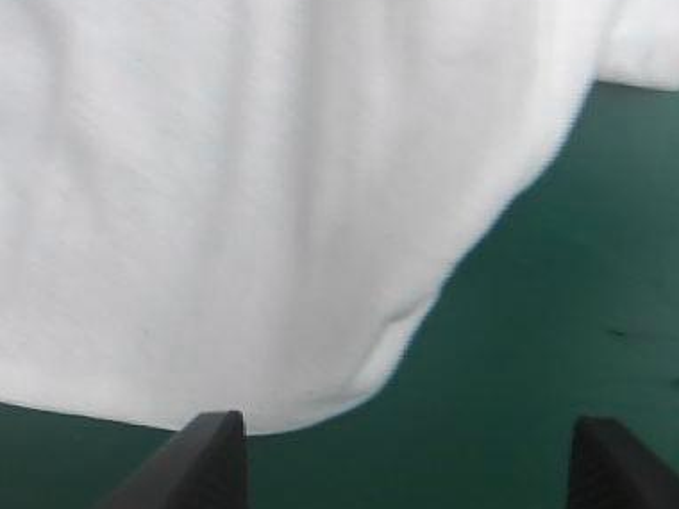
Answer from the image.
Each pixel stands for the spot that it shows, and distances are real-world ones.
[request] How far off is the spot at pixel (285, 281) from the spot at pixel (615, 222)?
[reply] roughly 79 millimetres
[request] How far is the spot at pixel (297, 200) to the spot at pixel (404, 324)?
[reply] roughly 39 millimetres
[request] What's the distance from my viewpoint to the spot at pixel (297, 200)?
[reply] roughly 208 millimetres
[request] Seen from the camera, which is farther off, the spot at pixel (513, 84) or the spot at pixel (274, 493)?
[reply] the spot at pixel (274, 493)
